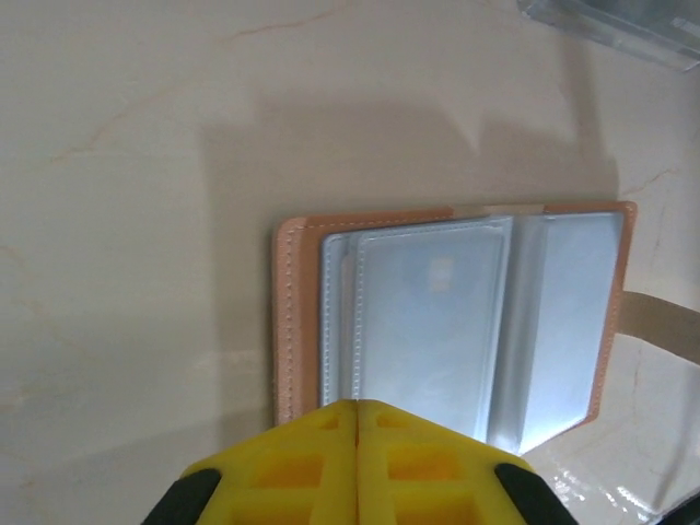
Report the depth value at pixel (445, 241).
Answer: 0.128 metres
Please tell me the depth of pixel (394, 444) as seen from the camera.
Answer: 0.071 metres
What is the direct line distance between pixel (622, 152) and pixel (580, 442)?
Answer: 0.142 metres
